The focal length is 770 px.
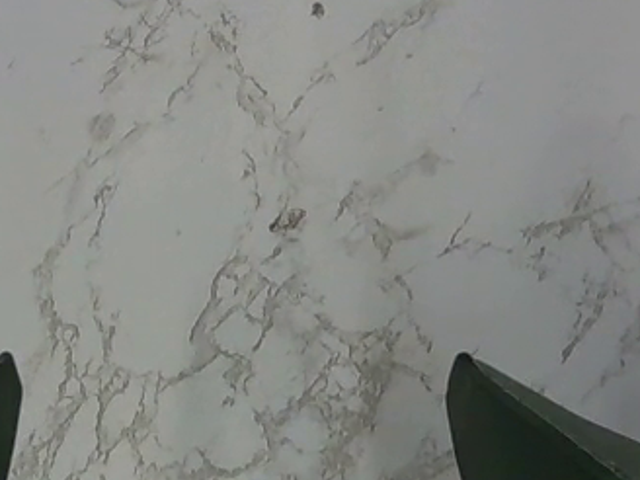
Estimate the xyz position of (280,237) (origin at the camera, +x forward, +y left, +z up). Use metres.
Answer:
(0.261, 0.014, 0.001)

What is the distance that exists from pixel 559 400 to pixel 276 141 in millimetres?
128

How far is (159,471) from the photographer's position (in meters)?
0.246

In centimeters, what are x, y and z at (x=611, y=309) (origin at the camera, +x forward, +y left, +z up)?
(22.0, -8.1, -1.9)

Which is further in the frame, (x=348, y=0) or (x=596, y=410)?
(x=348, y=0)

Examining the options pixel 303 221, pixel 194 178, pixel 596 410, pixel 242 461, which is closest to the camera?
pixel 596 410

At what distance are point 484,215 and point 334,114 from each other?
6.5cm

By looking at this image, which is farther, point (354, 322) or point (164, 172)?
point (164, 172)

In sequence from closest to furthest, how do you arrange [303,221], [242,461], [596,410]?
[596,410] < [242,461] < [303,221]

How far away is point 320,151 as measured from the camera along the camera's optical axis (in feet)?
0.875

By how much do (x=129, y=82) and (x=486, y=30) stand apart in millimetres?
139

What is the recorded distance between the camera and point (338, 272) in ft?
0.819

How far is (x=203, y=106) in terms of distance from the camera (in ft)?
0.950

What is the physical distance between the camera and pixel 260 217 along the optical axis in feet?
0.872

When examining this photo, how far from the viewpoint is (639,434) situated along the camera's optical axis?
0.207 m

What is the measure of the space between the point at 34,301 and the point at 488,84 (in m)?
0.183

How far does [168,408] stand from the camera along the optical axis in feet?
0.828

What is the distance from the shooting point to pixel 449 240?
0.792 feet

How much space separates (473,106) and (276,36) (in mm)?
82

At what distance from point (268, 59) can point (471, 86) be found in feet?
0.252

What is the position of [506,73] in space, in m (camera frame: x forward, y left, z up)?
(0.254, -0.059, 0.053)

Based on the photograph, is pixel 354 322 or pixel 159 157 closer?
pixel 354 322

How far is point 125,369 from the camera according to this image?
0.862 feet
